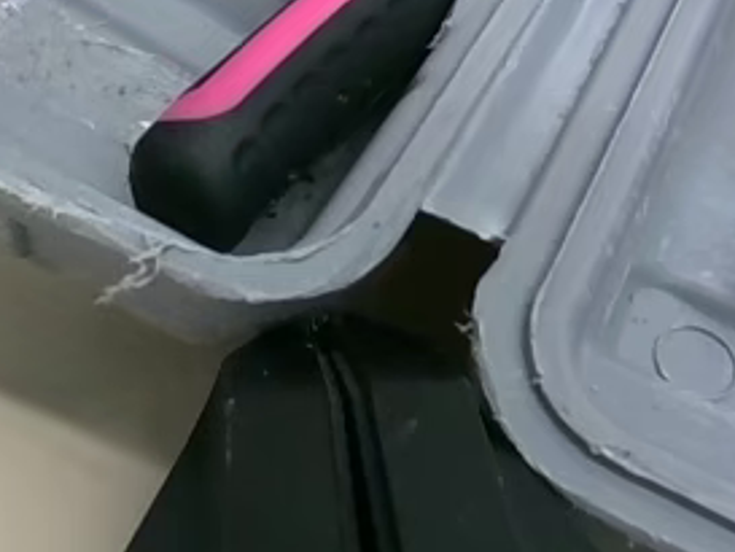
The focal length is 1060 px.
Q1. Pixel (x=354, y=372) — depth? Measure in mm.
A1. 79 mm

Q2. Pixel (x=319, y=346) — depth? Measure in mm.
A2. 83 mm

Q3. Pixel (x=389, y=477) — depth? Measure in mm.
A3. 68 mm

Q4. Pixel (x=4, y=28) — depth? Measure in mm.
A4. 97 mm

